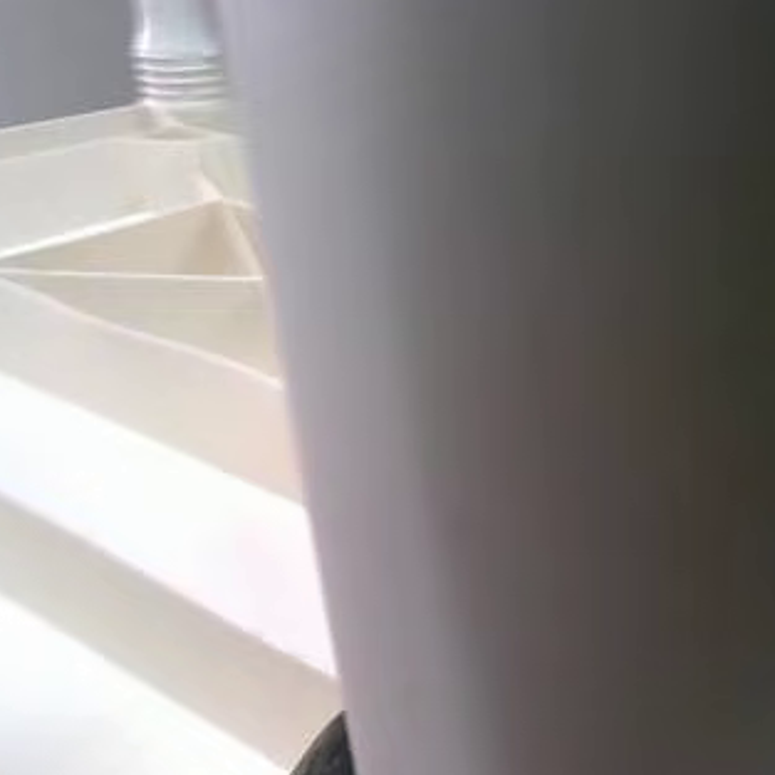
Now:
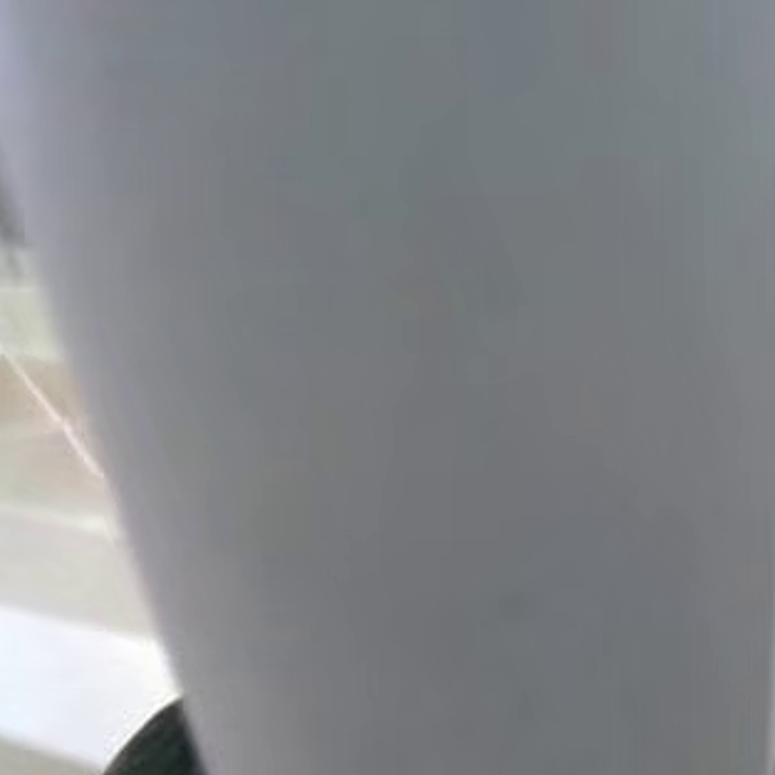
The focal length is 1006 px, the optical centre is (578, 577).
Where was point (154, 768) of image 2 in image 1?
on the gripper
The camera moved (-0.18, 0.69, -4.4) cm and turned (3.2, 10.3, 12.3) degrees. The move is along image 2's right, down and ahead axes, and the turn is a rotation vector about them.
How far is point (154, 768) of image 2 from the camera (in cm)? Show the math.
Same point in image 1: it moves with the camera, so can't triangulate
Depth: about 6.5 cm
